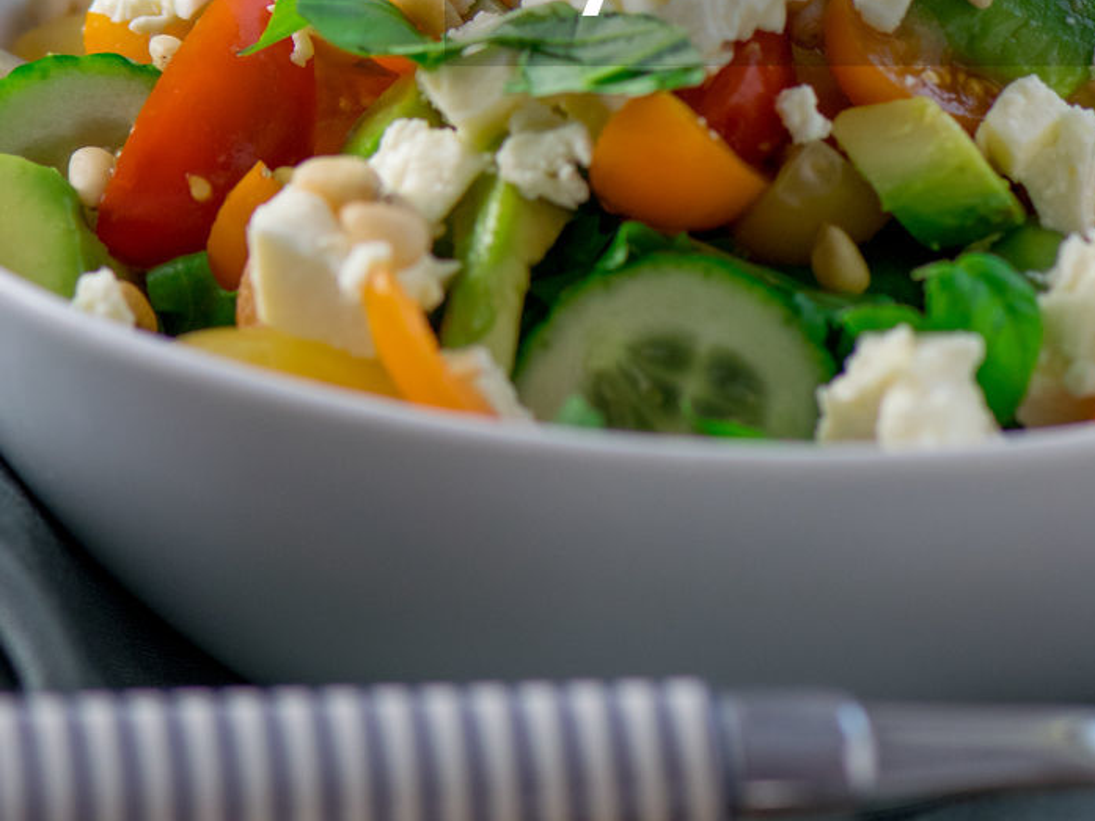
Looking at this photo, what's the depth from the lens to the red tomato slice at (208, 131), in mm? 469
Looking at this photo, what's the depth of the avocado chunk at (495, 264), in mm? 439
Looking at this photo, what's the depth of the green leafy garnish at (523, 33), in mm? 456
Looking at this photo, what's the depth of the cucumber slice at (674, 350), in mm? 433
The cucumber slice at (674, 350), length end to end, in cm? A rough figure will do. 4
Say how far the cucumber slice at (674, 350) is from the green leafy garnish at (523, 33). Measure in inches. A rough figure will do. 2
